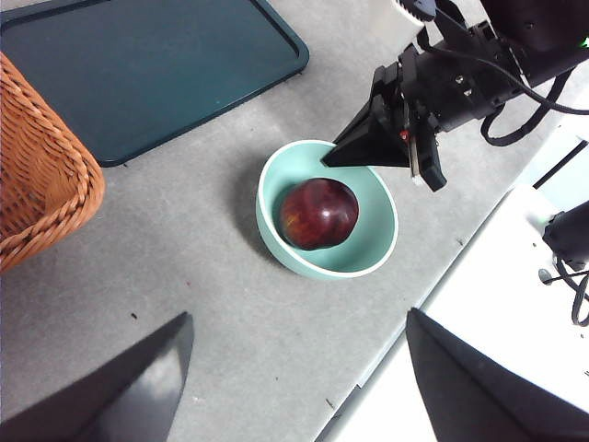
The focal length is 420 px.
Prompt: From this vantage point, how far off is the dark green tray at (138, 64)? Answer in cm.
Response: 37.7 cm

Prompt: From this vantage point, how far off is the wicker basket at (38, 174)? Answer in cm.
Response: 28.5 cm

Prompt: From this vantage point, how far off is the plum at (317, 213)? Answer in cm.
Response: 32.0 cm

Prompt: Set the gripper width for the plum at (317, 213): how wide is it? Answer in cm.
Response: 6.4 cm

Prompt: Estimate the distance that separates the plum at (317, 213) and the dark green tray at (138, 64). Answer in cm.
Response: 21.6 cm

